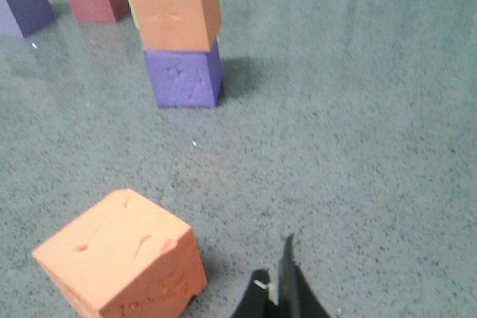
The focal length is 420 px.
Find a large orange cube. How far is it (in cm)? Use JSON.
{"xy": [123, 267], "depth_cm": 21.7}
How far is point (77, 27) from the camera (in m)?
0.57
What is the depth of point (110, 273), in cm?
21.5
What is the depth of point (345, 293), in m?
0.27
